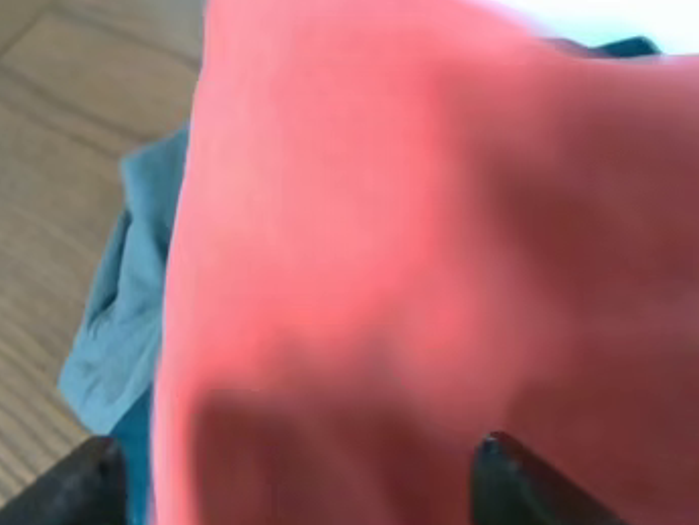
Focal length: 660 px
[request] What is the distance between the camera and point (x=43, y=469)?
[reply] That's 28.7 centimetres.
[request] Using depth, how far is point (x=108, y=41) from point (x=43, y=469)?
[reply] My estimate is 27.0 centimetres.
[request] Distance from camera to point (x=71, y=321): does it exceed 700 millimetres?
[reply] no
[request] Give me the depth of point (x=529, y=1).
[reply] Somewhere near 31.4 centimetres.
